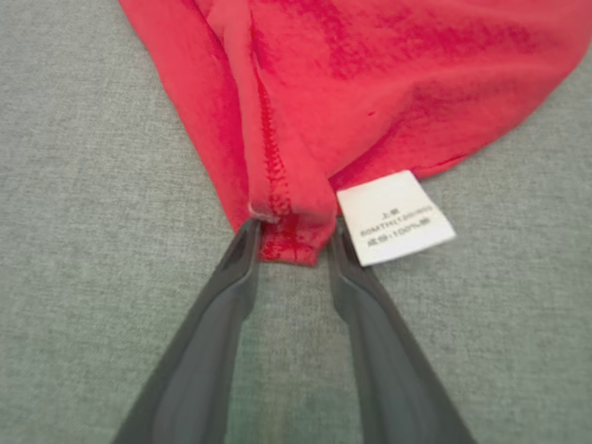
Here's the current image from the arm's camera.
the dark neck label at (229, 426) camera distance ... not found
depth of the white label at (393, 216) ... 95 millimeters
